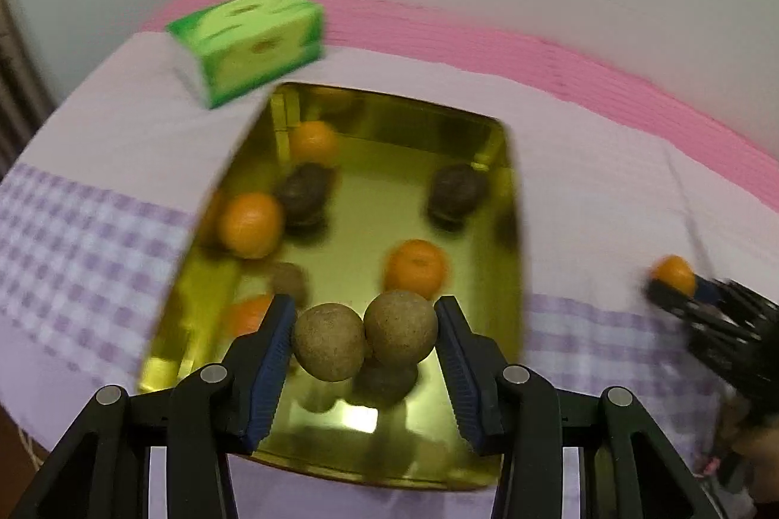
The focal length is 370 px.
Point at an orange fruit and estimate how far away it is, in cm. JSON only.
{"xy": [250, 220], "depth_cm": 20.6}
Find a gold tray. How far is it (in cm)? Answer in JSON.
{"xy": [392, 140], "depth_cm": 28.6}
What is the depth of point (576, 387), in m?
0.184
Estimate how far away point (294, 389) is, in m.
0.182
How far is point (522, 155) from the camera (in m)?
0.298
